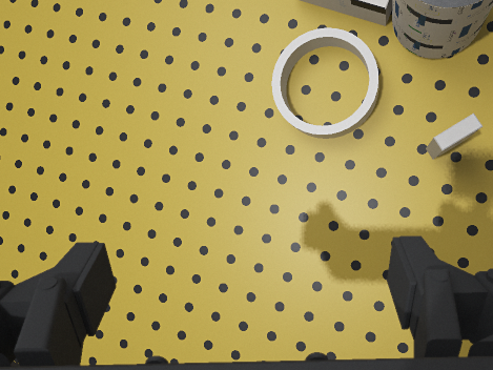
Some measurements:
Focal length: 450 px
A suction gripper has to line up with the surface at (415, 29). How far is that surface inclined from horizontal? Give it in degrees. 90°
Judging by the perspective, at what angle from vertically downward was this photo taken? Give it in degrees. 18°
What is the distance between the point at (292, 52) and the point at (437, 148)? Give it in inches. 5.9 inches
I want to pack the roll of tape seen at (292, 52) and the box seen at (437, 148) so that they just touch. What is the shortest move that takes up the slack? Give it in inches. 2.2 inches
